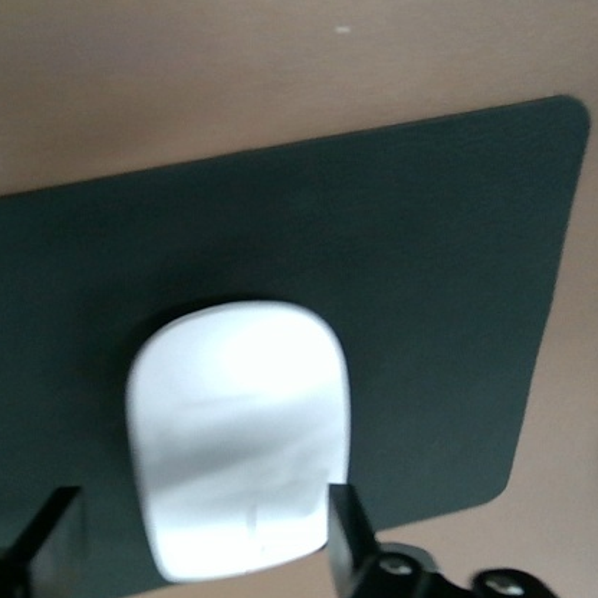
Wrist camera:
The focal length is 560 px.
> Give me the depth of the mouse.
The depth is 0.146 m.
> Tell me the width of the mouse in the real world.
Somewhere near 0.062 m.
